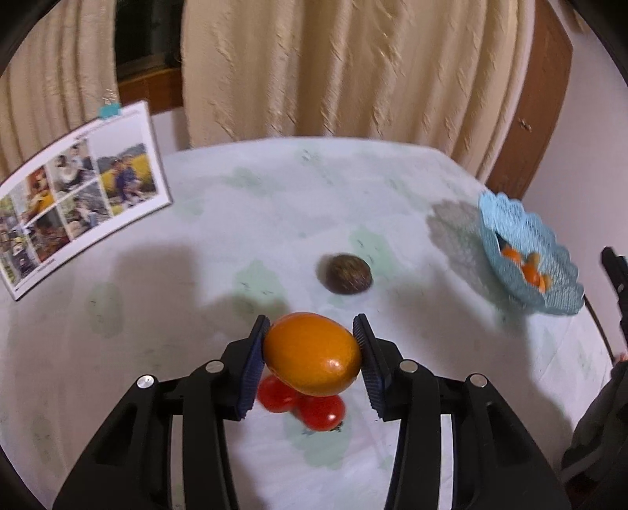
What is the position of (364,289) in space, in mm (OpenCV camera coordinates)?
(45, 26, 201)

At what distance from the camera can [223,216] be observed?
25.9 cm

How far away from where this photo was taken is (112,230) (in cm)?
22.3

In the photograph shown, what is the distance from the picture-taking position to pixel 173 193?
28.2 centimetres

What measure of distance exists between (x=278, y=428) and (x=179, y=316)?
4.57 inches

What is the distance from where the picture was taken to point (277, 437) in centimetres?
12.4

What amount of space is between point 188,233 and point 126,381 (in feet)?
0.540

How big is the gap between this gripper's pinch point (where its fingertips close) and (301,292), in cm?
7.3

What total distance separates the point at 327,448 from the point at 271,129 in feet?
1.892

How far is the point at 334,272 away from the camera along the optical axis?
0.199 metres

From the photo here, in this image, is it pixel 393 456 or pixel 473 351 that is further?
pixel 473 351

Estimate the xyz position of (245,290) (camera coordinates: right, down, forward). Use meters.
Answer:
(-0.056, 0.027, 0.199)

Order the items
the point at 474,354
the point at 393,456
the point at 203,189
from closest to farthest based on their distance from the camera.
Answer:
the point at 393,456, the point at 474,354, the point at 203,189

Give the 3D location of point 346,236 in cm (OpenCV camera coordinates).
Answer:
(3.8, -2.4, 25.7)

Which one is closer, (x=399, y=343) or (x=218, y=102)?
(x=399, y=343)

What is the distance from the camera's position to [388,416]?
0.062 metres

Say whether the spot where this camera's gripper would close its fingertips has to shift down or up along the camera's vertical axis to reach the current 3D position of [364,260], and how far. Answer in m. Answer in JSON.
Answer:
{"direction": "up", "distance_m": 0.033}

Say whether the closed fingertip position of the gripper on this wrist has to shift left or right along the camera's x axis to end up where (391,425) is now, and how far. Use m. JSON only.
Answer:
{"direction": "right", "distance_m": 0.057}

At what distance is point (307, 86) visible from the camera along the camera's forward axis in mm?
515

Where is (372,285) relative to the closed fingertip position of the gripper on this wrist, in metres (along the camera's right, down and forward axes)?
(0.056, -0.011, 0.086)

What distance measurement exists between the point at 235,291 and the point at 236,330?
0.037 m

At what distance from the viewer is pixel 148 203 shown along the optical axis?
24.6 centimetres

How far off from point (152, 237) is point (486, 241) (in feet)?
1.245

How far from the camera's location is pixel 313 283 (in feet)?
0.694

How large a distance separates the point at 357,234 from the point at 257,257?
0.110m

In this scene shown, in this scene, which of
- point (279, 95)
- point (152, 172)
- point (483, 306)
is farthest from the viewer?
point (279, 95)

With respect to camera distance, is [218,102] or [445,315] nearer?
[445,315]
